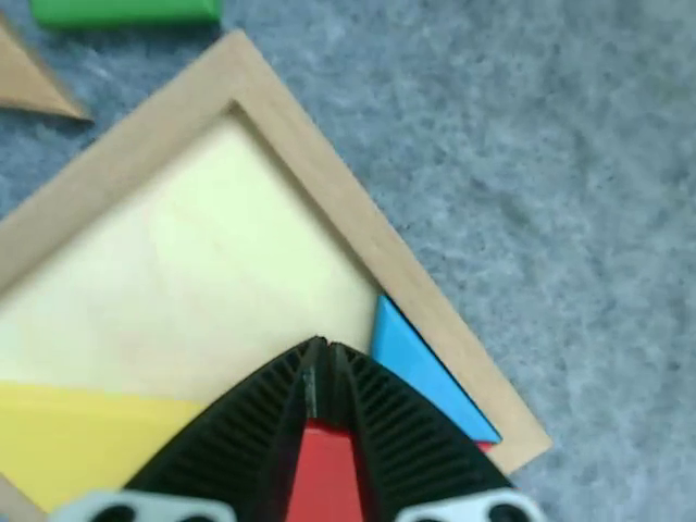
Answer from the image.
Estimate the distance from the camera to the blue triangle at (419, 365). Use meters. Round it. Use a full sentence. The estimated depth of the blue triangle at (419, 365) from the camera is 0.11 metres.
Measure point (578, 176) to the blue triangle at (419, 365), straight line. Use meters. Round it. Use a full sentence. The vector from point (578, 176) to the blue triangle at (419, 365) has a length of 0.06 metres.
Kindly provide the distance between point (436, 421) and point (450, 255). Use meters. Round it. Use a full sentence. A straight line from point (436, 421) to point (450, 255) would be 0.04 metres long.
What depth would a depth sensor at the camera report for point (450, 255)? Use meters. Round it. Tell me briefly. The range from the camera to point (450, 255) is 0.12 metres.
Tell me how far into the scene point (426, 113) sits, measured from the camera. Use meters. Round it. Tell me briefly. The image puts point (426, 113) at a depth of 0.11 metres.
